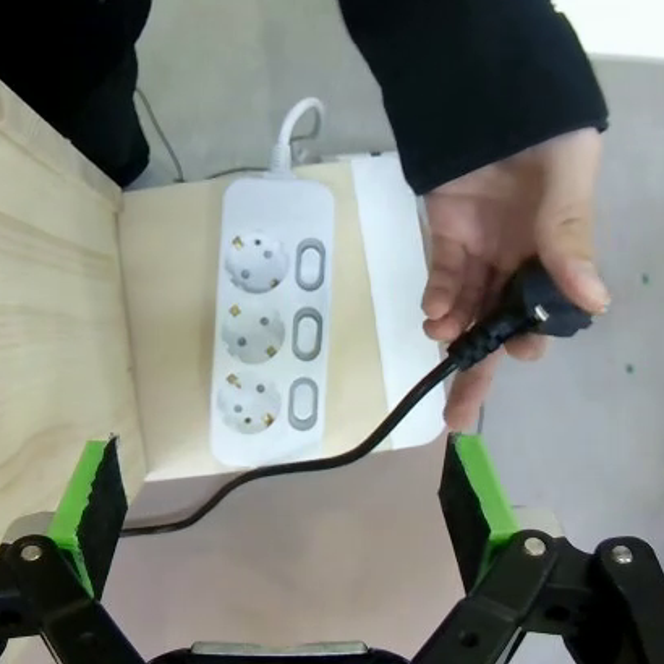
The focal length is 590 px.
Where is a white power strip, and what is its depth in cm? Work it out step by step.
Location: (269, 389)
Edge pixels: (264, 464), (280, 176)
Apparent size = sqrt((280 - 264)**2 + (464 - 176)**2) = 288 px
Real size ~ 17.5 cm
Distance from the camera = focal length * real size / apparent size = 590 * 17.5 / 288 = 35.9 cm
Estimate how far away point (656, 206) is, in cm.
136.9
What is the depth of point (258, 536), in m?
0.43
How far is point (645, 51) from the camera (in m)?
0.47
